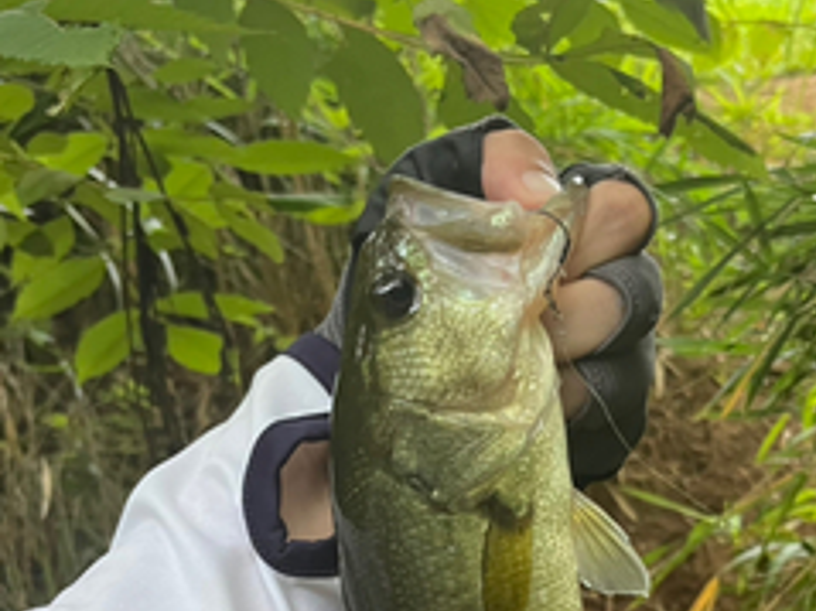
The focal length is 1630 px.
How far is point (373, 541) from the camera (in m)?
0.36
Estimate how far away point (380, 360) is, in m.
0.37
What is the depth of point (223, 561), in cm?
43.5
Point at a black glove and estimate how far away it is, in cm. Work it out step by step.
Location: (626, 278)
Edges: (418, 148), (643, 431)
Size in pixels = √((643 − 418)² + (431 − 148)²) = 362 px
Actual size ≈ 9.5 cm
Distance from the camera = focal length × actual size / size in pixels = 1630 × 9.5 / 362 = 42.8 cm
